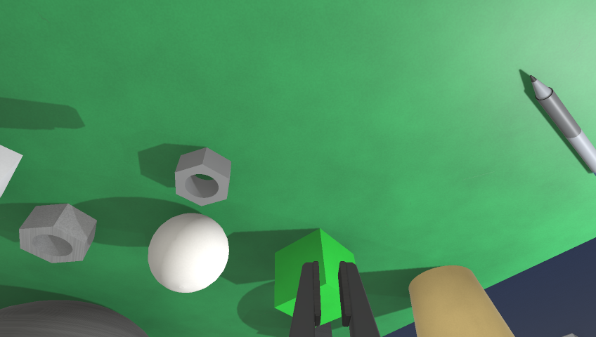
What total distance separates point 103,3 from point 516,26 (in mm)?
162

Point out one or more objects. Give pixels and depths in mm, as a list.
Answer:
- nut [59,225]: 182 mm
- pen [565,122]: 162 mm
- block [328,272]: 196 mm
- ball [188,253]: 171 mm

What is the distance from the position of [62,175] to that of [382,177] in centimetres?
17.3

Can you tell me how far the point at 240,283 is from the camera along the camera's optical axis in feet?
0.84

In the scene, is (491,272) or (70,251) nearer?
(70,251)

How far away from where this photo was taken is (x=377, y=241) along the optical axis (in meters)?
0.23

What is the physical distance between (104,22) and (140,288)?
0.648ft

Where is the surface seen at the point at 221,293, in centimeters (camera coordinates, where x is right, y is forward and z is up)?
(-6.0, 26.4, -9.8)

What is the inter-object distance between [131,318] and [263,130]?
22.5 centimetres

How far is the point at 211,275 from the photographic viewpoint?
0.18m

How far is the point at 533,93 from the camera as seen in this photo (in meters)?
0.16

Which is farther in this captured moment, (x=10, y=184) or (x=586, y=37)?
(x=10, y=184)

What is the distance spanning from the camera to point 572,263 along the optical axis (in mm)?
1681

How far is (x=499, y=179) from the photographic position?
19.5cm

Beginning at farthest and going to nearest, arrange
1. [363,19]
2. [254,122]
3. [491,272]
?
[491,272], [254,122], [363,19]

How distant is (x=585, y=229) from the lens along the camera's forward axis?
0.756 feet

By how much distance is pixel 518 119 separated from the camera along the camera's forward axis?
168 mm

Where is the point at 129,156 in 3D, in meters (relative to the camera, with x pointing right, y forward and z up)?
(-0.086, 0.172, 0.006)
